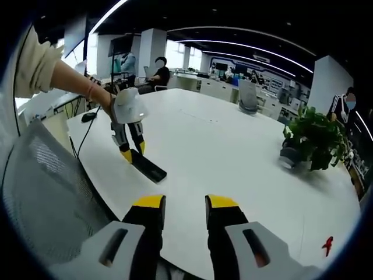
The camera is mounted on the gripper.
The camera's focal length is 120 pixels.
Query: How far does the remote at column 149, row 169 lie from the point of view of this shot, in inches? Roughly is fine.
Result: It's 13 in away.
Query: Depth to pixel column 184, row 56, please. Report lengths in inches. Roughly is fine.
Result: About 195 in from the camera.
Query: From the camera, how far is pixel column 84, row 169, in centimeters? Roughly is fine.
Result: The depth is 28 cm.
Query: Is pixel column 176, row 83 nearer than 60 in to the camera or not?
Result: Nope
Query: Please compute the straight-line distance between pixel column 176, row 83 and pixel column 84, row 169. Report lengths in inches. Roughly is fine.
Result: ~141 in
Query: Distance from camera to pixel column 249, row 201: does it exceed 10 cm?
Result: Yep
